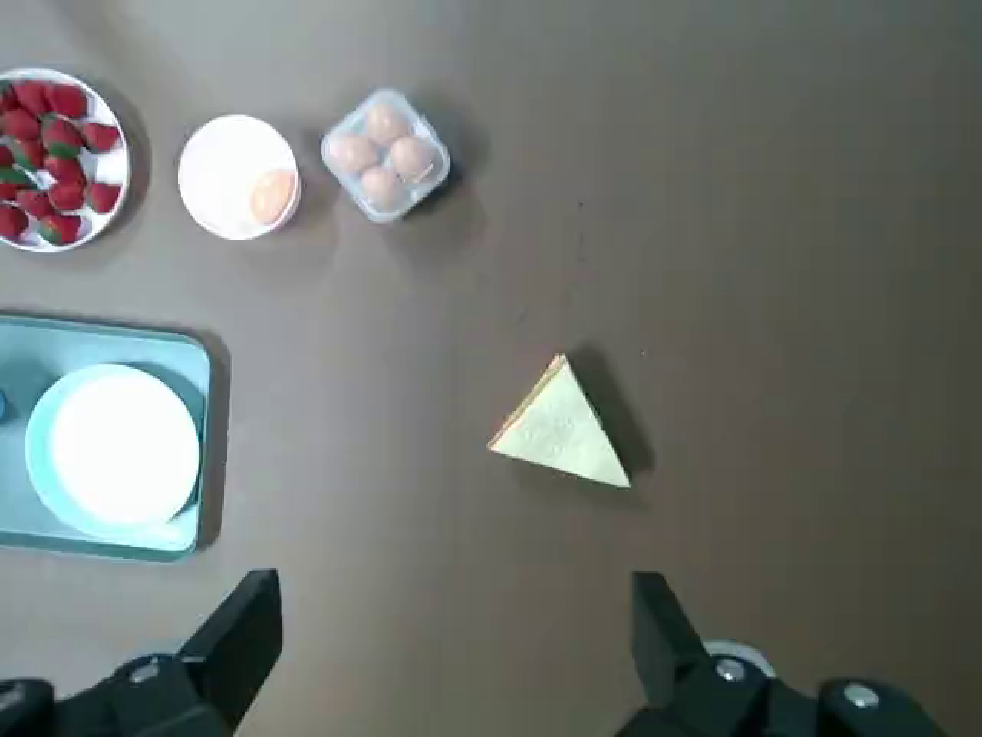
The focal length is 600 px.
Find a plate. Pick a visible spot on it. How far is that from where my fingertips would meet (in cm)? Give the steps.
Where the fingertips would meet: pixel (460, 579), depth ≈ 15.6 cm
Plate: pixel (111, 444), depth ≈ 61.5 cm
Forward = object depth − fingertip depth = 61.5 − 15.6 = 45.9 cm
Right of the fingertips ≈ -39.0 cm
Down from the fingertips ≈ 2.2 cm
Distance = √(forward² + right² + down²) = √(45.9² + (-39.0)² + 2.2²) = 60.3 cm
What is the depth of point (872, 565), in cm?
63.6
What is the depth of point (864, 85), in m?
0.597
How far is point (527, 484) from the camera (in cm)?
63.8
